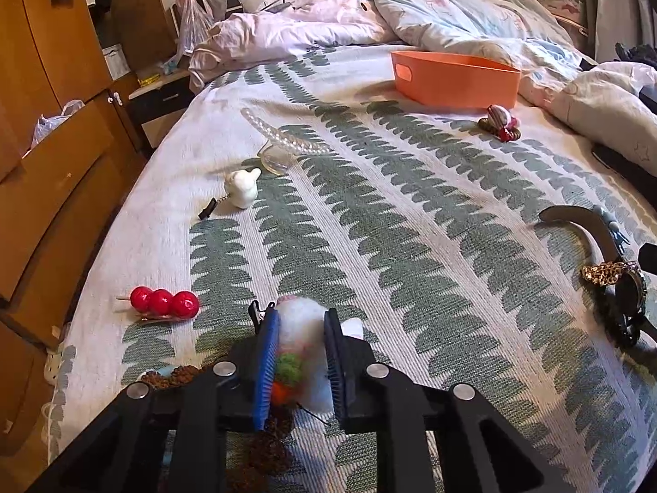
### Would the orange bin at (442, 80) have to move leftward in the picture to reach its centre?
Yes.

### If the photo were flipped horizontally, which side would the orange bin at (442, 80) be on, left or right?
Left.

